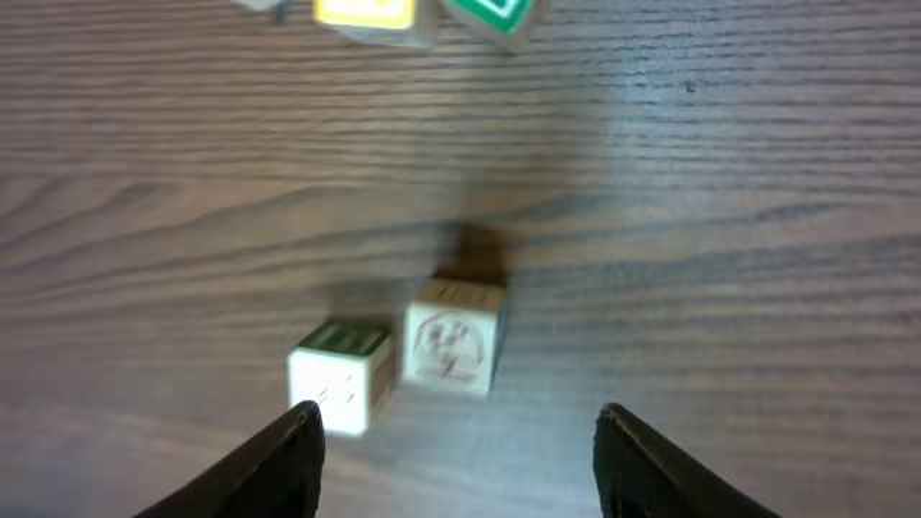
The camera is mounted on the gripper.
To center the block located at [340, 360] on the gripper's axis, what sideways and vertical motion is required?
It's 42 mm to the left and 31 mm down in the gripper's frame.
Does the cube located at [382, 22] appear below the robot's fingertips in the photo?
No.
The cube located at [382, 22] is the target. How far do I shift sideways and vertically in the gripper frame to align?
In gripper coordinates, pointing the fingers straight at the cube located at [382, 22] calls for a shift of 22 mm to the left and 77 mm up.
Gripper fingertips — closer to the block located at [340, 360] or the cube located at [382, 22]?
My pick is the block.
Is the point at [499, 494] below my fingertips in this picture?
Yes.
